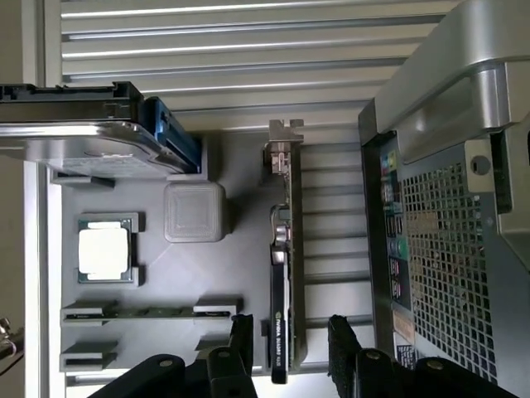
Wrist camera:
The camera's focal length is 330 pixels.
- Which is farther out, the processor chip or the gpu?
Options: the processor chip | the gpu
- the processor chip
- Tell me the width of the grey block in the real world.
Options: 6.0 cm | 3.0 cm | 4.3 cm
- 3.0 cm
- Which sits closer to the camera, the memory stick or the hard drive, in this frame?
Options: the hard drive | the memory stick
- the hard drive
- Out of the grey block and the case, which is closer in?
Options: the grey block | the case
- the grey block
